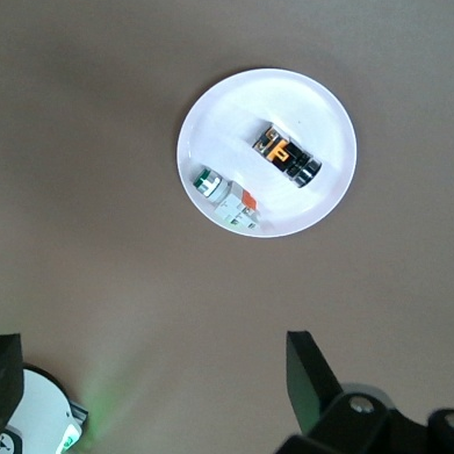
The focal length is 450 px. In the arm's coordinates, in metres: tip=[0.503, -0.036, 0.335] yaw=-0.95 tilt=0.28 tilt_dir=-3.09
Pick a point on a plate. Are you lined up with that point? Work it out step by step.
Plate: pixel (221, 129)
Where the gripper would land: (218, 126)
Error right in the picture: about 0.003 m
Error up in the picture: about -0.005 m
Picture right, in the arm's axes = (cos(yaw), sin(yaw)) = (cos(-0.95), sin(-0.95)) = (0.582, -0.813)
Picture up, in the arm's axes = (-sin(yaw), cos(yaw)) = (0.813, 0.582)
Move = error right * picture right + error up * picture up = 0.003 * (0.582, -0.813) + (-0.005) * (0.813, 0.582) = (-0.002, -0.005) m
Target = tip + move = (0.503, -0.036) + (-0.002, -0.005) = (0.501, -0.041) m
Distance to move = sqrt((-0.002)^2 + (-0.005)^2) = 0.005 m
Lined up (within 0.02 m)? 0.005 < 0.02, so yes
